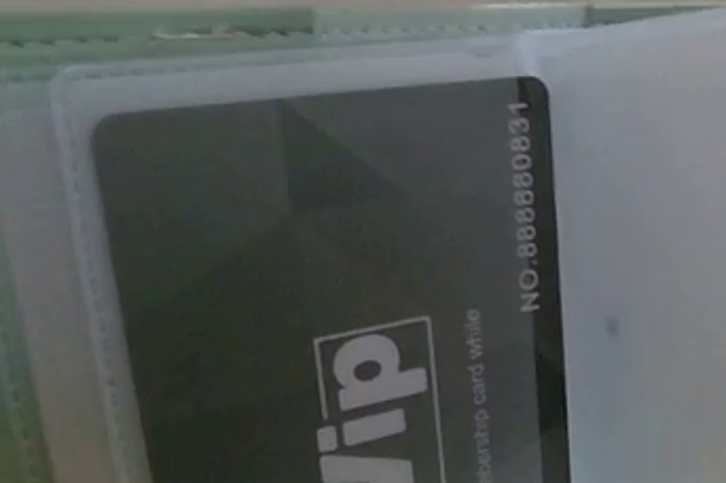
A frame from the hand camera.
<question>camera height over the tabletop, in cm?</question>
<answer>10.0 cm</answer>
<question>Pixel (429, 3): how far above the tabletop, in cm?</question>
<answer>0.0 cm</answer>
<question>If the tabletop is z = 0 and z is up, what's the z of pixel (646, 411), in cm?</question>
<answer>3.4 cm</answer>
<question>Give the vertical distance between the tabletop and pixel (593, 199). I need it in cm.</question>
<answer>2.4 cm</answer>
